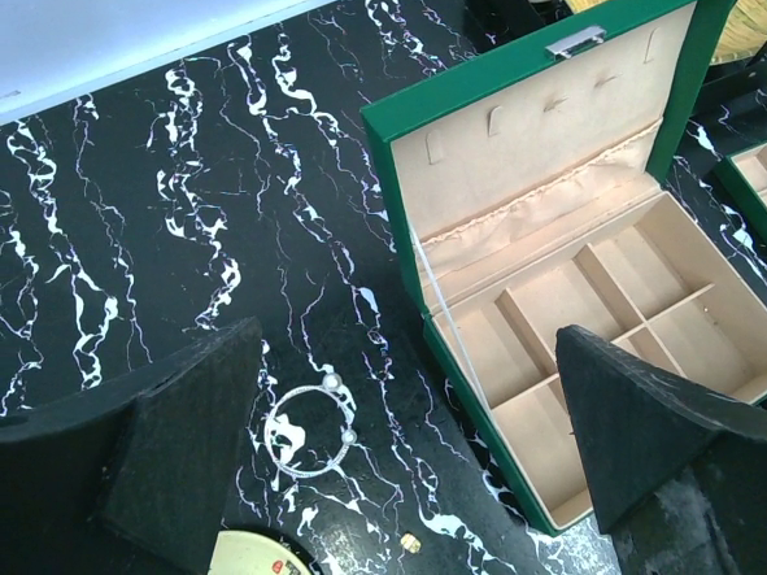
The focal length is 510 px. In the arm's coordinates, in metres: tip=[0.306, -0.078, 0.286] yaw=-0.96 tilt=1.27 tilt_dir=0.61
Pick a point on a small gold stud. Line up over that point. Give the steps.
Small gold stud: at (412, 543)
Spot straight below the gripper: (415, 429)
Gap right in the image: about -0.002 m
Gap up in the image: about -0.082 m
Image right, in the arm's axes = (cos(yaw), sin(yaw)) = (cos(-0.96), sin(-0.96)) = (0.574, -0.819)
Image up, in the arm's axes = (-sin(yaw), cos(yaw)) = (0.819, 0.574)
Move = gap right * image right + gap up * image up = -0.002 * (0.574, -0.819) + (-0.082) * (0.819, 0.574) = (-0.068, -0.045) m
Target = tip + move = (0.306, -0.078) + (-0.068, -0.045) = (0.238, -0.123) m
Length of the move = sqrt((-0.068)^2 + (-0.045)^2) = 0.082 m
Lined up already (within 0.02 m)? 0.082 >= 0.02, so no
